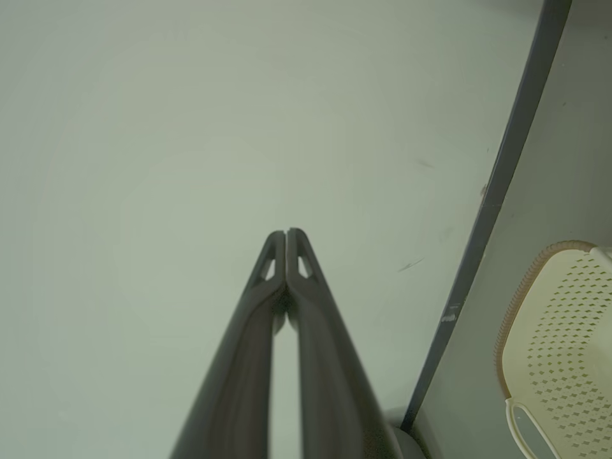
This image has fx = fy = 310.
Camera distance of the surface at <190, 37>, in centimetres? about 39.3 centimetres
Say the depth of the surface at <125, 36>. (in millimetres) about 368 millimetres
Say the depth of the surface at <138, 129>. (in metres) about 0.424 metres
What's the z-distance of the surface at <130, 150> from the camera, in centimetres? about 43.7 centimetres
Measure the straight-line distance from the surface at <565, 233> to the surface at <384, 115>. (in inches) about 12.6 inches
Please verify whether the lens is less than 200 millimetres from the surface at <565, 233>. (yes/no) no
